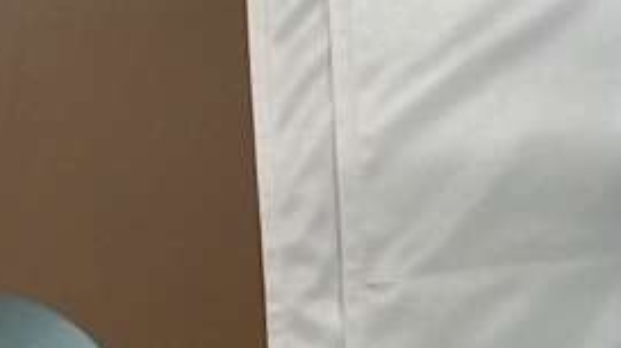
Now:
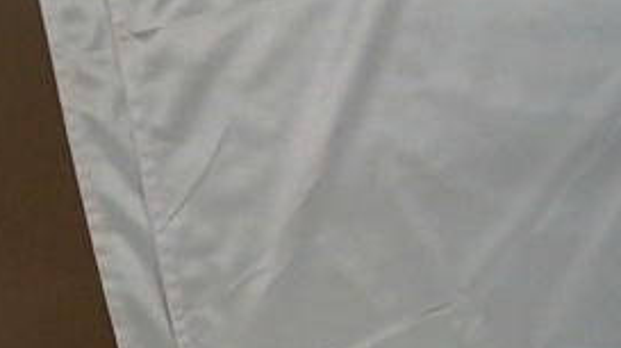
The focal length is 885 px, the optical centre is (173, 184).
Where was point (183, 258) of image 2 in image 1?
out of view
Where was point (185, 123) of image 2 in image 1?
out of view
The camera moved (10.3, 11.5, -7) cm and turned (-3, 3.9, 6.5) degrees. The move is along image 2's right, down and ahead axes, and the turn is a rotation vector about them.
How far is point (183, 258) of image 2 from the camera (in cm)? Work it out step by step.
Match in image 1: out of view, so can't triangulate
Estimated depth: about 60.9 cm
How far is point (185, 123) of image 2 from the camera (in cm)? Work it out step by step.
Match in image 1: out of view, so can't triangulate
Estimated depth: about 58.4 cm
